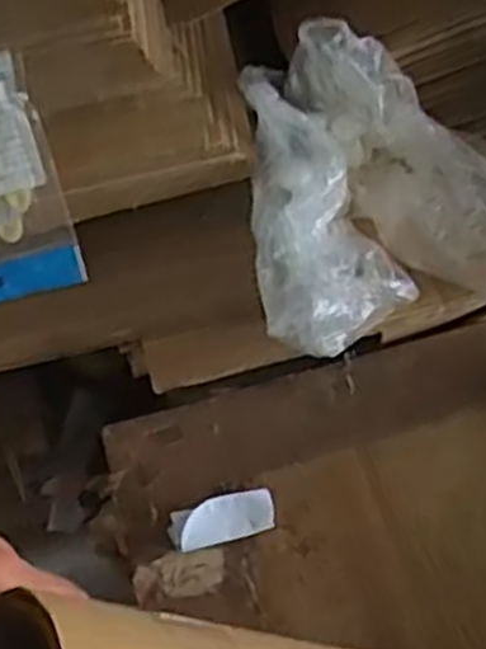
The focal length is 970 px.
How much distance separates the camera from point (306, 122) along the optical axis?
31.10 inches

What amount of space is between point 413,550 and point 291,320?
0.199m

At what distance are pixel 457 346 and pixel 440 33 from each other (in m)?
0.254

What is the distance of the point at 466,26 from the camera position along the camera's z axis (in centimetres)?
80.5

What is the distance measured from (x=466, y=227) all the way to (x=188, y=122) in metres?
0.234

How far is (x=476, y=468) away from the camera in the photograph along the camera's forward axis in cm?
76.0

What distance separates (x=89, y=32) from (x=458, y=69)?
0.303 metres

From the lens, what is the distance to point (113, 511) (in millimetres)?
786

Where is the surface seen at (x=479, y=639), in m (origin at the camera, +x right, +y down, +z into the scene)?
(0.171, 0.228, 0.684)

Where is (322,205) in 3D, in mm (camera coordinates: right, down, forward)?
(61, -89, 752)

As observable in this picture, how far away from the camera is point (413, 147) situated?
0.814 meters

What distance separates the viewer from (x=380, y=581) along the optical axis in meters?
0.715

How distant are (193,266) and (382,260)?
0.508 ft

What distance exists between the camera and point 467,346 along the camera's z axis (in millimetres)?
844

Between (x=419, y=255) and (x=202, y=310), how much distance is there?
19.0cm

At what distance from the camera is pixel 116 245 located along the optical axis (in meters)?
0.825

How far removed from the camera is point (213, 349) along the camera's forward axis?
0.794m

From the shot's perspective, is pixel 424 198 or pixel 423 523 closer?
pixel 423 523

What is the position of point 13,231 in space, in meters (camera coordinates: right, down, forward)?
(-0.184, -0.073, 0.785)
